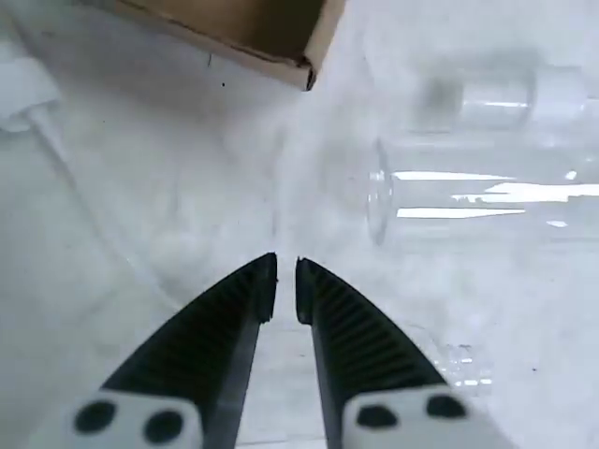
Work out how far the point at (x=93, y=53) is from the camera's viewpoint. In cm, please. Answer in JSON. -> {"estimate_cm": 16.5}
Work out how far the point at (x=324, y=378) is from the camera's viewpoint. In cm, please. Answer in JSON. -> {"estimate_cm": 9.6}
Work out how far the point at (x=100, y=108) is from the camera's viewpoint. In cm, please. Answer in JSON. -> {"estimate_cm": 16.8}
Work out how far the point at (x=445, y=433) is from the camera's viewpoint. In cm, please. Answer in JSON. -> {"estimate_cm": 7.2}
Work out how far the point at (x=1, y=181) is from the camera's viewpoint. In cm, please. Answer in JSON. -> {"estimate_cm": 17.1}
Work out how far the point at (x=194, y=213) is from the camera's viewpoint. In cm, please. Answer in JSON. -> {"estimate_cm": 17.2}
